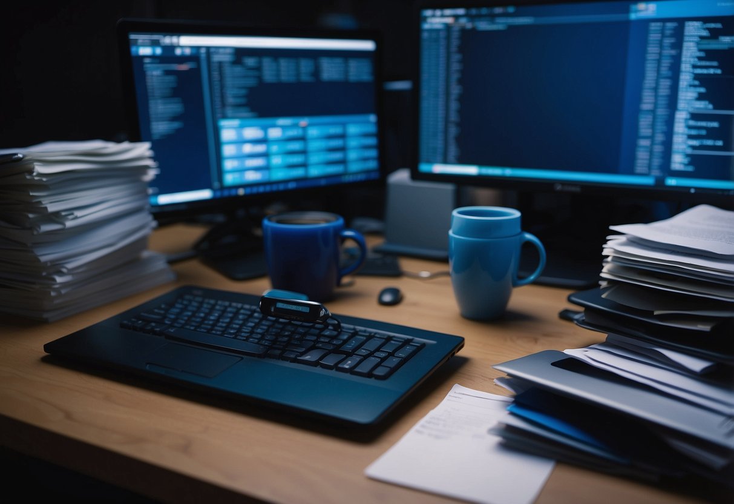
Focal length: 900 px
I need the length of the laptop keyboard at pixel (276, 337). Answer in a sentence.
Along its longest axis, the laptop keyboard at pixel (276, 337) measures 10.1 in.

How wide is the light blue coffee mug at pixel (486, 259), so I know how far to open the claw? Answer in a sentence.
For the light blue coffee mug at pixel (486, 259), the width is 4.3 in.

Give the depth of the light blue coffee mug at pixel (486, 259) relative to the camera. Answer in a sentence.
The light blue coffee mug at pixel (486, 259) appears at a camera distance of 34.0 in.

